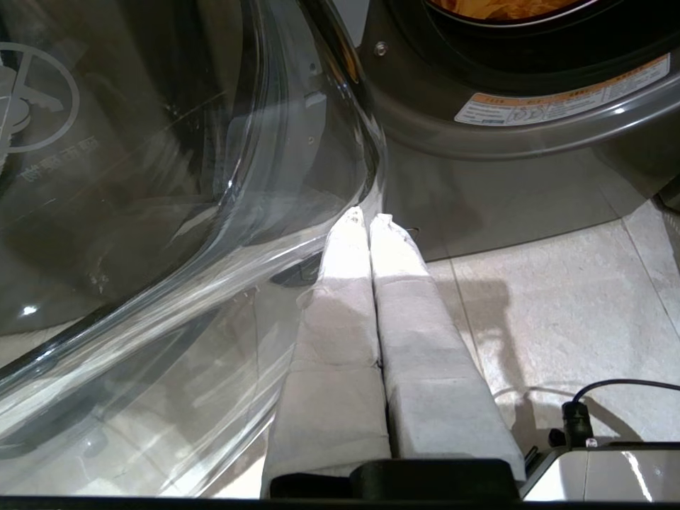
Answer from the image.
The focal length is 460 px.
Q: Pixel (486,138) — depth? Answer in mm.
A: Roughly 552 millimeters from the viewpoint.
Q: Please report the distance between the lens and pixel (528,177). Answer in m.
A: 0.622 meters.
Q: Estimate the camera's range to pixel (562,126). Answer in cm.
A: 56.6 centimeters.
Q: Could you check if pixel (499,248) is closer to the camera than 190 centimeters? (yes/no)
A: yes
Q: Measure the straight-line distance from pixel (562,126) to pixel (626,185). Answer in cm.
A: approx 24.2 centimeters
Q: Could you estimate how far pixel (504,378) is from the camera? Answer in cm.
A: Close to 74.6 centimeters.
